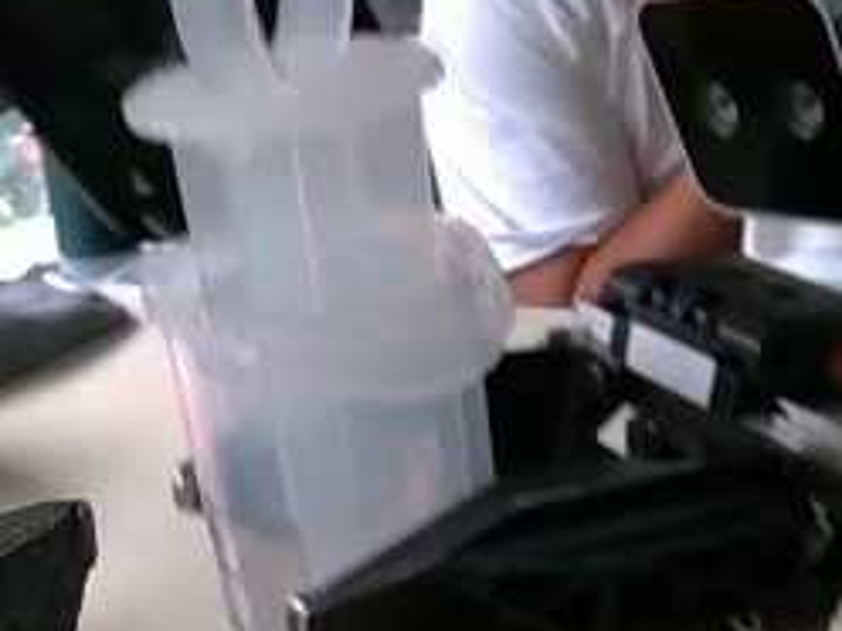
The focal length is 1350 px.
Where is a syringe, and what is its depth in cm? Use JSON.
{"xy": [331, 313], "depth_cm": 16.5}
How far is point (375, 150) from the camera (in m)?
0.165
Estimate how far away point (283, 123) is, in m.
0.158
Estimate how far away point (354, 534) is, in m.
0.175
